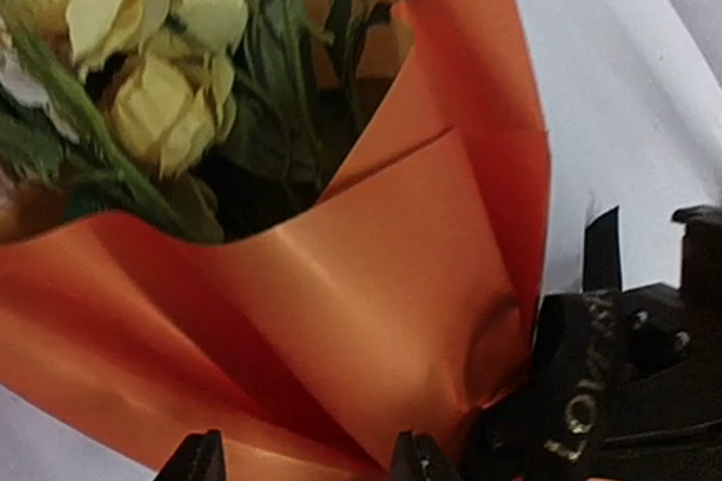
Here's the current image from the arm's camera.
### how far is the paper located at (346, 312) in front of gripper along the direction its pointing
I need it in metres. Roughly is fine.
About 0.03 m along the axis.

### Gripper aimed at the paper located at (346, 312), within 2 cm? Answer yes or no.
Yes.

